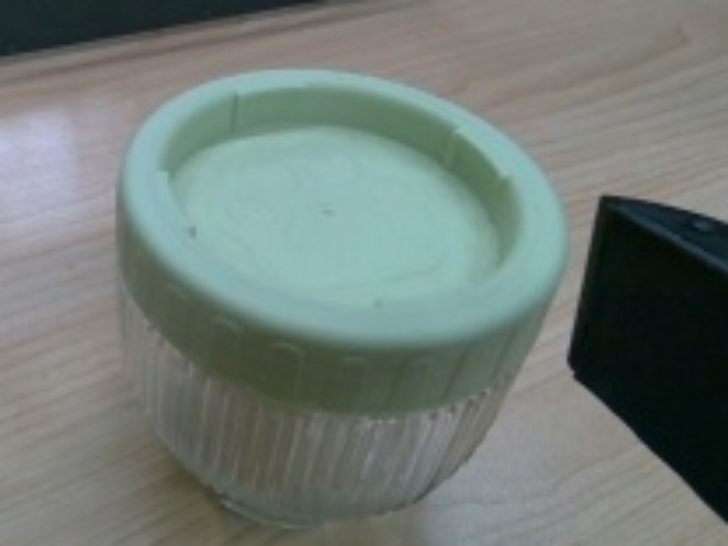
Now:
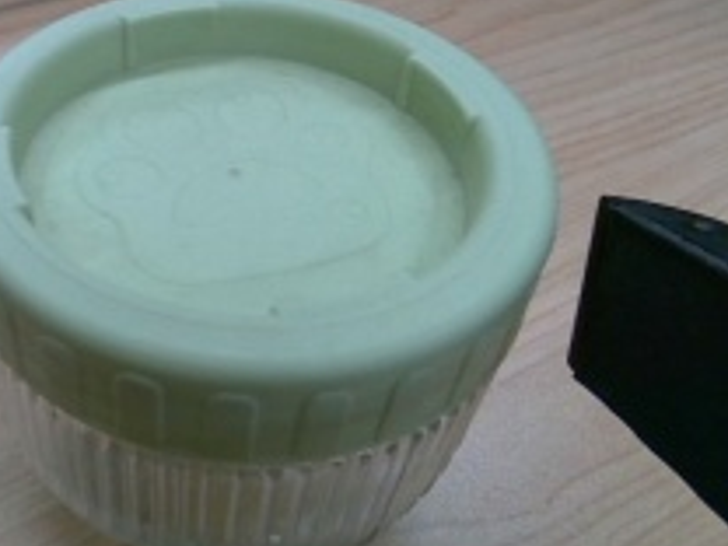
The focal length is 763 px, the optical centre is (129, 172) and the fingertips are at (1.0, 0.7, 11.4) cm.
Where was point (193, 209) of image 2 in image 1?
[300, 236]
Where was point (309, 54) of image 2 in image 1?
[375, 125]
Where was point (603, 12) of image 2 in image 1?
[594, 92]
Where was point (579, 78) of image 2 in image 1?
[574, 148]
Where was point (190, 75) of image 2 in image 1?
[283, 137]
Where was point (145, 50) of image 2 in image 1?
[249, 117]
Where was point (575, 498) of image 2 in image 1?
[576, 485]
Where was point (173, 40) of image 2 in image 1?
[270, 110]
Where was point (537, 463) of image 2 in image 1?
[545, 458]
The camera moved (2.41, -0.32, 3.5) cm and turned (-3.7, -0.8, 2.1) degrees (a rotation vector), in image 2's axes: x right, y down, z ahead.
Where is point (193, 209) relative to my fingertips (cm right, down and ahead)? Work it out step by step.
Match in image 1: (300, 236)
Lens distortion: small
With the camera's turn undone = (300, 236) rotated by (3.7, 0.8, -2.1) degrees = (312, 180)
Disparity in x = 312 - 193 = 119 px
Pixels from centre = 312 - 129 = 183 px
Depth = (focal length · move right - pixels from centre · move ahead) / disparity = (763 · 2.41 - 183 · 3.5) / 119 = (1838.83 - 640.5) / 119 = 1198.33 / 119 = 10.1 cm
Right of the camera = (x - centre x) · depth / focal length = (193 - 129) · 10.1 / 763 = 0.8 cm
Down from the camera = (y - centre y) · depth / focal length = (209 - 172) · 10.1 / 763 = 0.5 cm
From the fingertips = (right, down, depth) - fingertips = (0.8, 0.5, 10.1) - (1.0, 0.7, 11.4) = (-0.2, -0.2, -1.3) cm
If I closed now, would that point be between the fingertips? yes
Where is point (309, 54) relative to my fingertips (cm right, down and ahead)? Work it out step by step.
Match in image 1: (375, 125)
Lens distortion: small
With the camera's turn undone = (375, 125) rotated by (3.7, 0.8, -2.1) degrees = (386, 66)
Disparity in x = 386 - 309 = 77 px
Pixels from centre = 386 - 129 = 257 px
Depth = (focal length · move right - pixels from centre · move ahead) / disparity = (763 · 2.41 - 257 · 3.5) / 77 = (1838.83 - 899.5) / 77 = 939.33 / 77 = 12.2 cm
Right of the camera = (x - centre x) · depth / focal length = (309 - 129) · 12.2 / 763 = 2.9 cm
Down from the camera = (y - centre y) · depth / focal length = (54 - 172) · 12.2 / 763 = -1.9 cm
From the fingertips = (right, down, depth) - fingertips = (2.9, -1.9, 12.2) - (1.0, 0.7, 11.4) = (1.9, -2.6, 0.8) cm
If I closed now, would that point be between the fingertips? no
